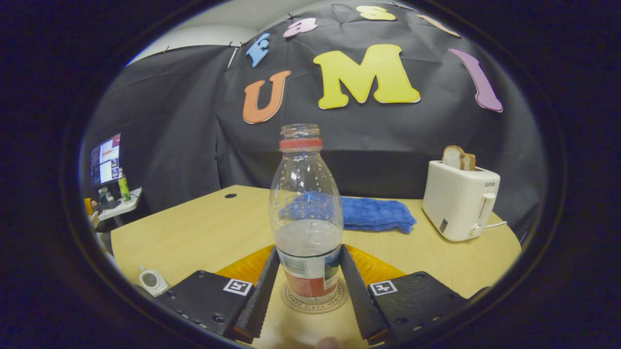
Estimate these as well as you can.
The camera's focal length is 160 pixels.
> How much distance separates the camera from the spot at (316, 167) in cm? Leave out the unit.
10.5
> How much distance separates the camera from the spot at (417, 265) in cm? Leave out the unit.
18.2
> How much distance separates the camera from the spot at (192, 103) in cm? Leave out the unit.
68.5
